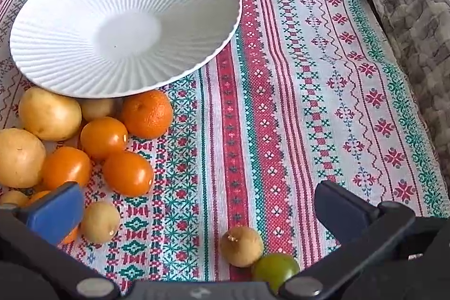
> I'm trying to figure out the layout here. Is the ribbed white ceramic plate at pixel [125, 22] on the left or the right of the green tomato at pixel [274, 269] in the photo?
left
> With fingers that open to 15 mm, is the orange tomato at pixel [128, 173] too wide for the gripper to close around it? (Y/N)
Y
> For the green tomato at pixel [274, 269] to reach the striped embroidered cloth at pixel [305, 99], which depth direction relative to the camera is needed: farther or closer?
farther
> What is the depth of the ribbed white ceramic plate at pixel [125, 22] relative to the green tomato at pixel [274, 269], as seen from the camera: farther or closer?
farther
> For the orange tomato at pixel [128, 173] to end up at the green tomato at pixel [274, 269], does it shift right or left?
right
